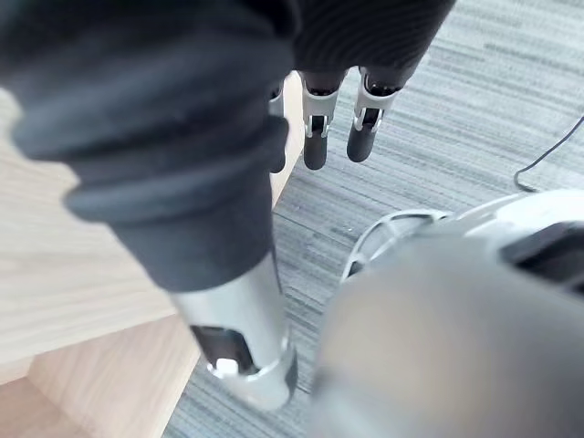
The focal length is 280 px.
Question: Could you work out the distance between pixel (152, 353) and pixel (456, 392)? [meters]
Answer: 0.629 meters

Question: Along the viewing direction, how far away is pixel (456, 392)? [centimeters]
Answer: 10.2 centimeters

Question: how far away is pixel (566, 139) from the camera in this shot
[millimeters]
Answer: 504 millimeters

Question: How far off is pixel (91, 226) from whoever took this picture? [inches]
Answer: 9.2 inches

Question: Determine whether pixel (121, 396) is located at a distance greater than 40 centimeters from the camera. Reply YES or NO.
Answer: YES

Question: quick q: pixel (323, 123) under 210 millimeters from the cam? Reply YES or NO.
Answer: YES

